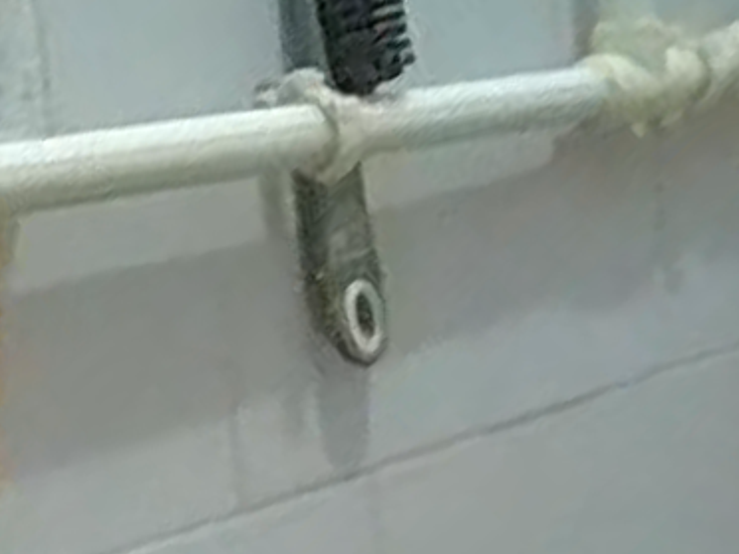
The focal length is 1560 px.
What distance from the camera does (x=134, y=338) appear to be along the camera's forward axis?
64.3 cm

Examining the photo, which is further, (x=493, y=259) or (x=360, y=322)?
(x=493, y=259)

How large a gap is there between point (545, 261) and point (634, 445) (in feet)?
0.48

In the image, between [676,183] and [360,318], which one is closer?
[360,318]

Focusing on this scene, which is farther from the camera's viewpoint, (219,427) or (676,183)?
(676,183)

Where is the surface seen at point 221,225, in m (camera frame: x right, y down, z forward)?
(-0.062, -0.022, 0.656)

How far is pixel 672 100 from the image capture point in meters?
0.80

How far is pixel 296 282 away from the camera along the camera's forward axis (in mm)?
678

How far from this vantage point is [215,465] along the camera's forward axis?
0.65 metres

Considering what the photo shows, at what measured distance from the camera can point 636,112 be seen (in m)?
0.78

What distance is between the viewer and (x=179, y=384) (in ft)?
2.12

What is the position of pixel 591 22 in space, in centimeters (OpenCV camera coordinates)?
(11.2, -12.9, 81.0)

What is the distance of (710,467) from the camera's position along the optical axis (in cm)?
94.8

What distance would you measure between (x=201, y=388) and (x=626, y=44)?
0.30m

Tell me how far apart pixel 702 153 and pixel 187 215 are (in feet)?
0.99

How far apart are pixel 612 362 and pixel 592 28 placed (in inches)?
7.59

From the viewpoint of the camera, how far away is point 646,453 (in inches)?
36.45

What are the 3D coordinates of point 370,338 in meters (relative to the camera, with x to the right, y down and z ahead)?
(0.000, 0.027, 0.682)

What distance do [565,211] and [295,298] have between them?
0.20 metres

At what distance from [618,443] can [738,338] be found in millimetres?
91

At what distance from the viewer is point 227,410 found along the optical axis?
2.134 feet
